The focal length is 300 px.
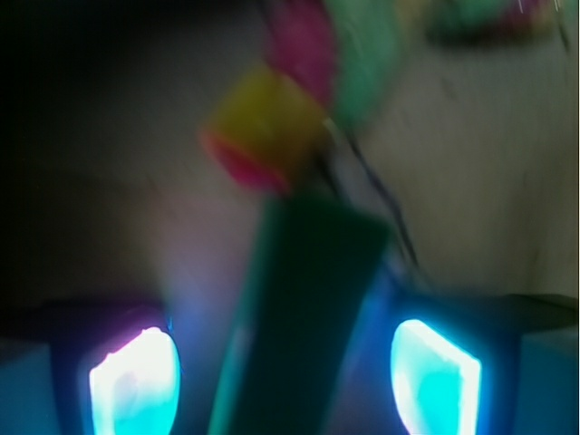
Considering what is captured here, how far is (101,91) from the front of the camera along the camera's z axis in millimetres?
89

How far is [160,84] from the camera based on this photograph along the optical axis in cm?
8.9

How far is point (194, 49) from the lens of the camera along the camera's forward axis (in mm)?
88

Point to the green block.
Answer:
(304,317)

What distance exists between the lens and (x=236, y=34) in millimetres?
88

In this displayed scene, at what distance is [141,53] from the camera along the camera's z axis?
8.8 cm

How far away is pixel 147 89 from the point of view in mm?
89
